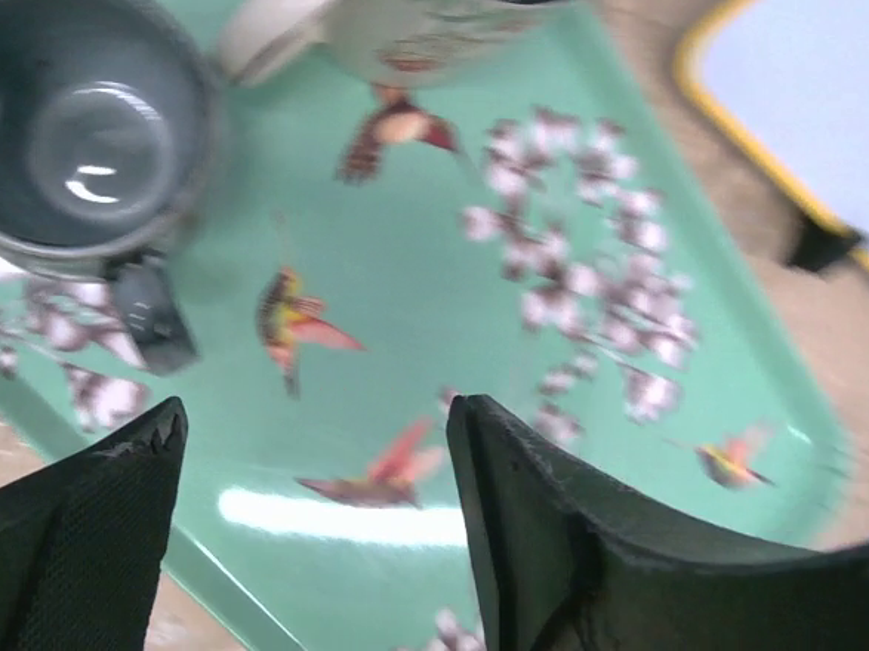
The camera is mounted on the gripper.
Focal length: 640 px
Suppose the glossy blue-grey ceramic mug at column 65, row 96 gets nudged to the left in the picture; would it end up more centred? no
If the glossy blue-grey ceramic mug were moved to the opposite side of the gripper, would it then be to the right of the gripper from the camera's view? yes
